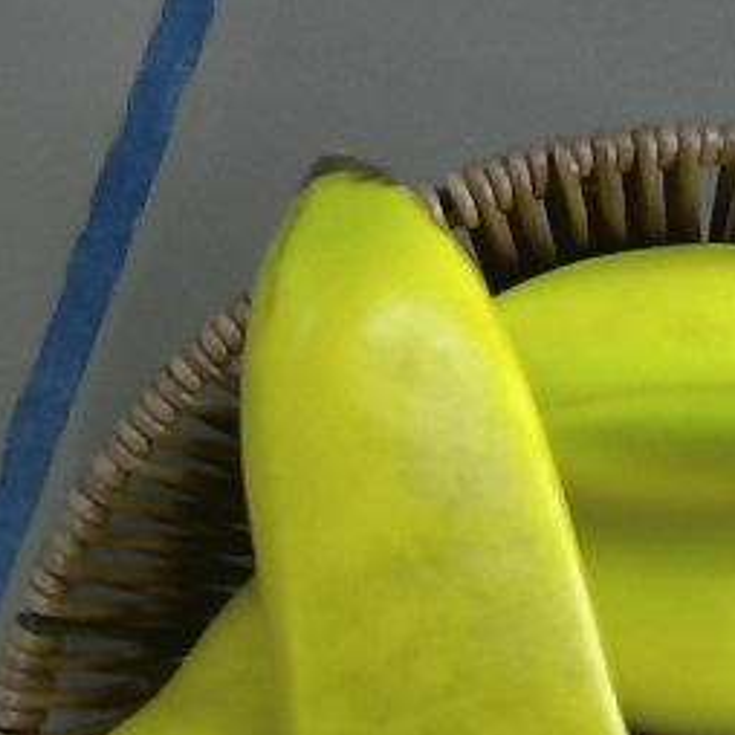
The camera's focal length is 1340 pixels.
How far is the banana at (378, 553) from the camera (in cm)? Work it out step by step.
Actual size ≈ 3.6 cm
Edges: (259, 565), (570, 534)
Size in pixels = sqrt((570 - 259)^2 + (565 - 534)^2) = 313 px
Depth = focal length * actual size / size in pixels = 1340 * 3.6 / 313 = 15.4 cm
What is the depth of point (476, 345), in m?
0.150
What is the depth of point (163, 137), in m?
0.252
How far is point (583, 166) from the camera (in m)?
0.201
